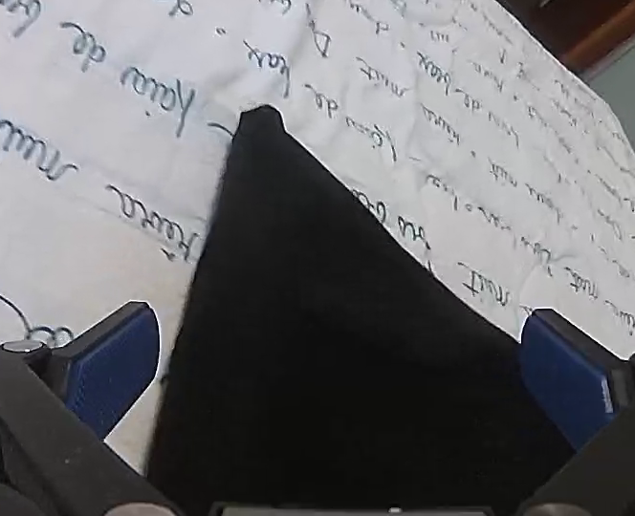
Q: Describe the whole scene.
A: A dark piece of fabric lies on a white, slightly wrinkled cloth covered in cursive writing. Two gripper fingers with blue pads reach in from the lower left and right. A bit of brown and a pale greenish area show in the top right corner.
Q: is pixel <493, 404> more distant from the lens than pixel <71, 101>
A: yes
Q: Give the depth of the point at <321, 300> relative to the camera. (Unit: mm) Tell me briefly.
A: Estimated at 289 mm.
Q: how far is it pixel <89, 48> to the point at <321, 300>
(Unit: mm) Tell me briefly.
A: 145 mm
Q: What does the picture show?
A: A gripper with blue pads is over a piece of black fabric lying on a white cloth printed with handwriting.
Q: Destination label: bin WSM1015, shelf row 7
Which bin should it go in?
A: Bin WSM1015
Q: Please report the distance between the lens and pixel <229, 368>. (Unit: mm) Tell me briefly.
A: 246 mm from the camera.
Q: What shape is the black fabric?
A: It looks roughly triangular, with a blunt tip at the top.
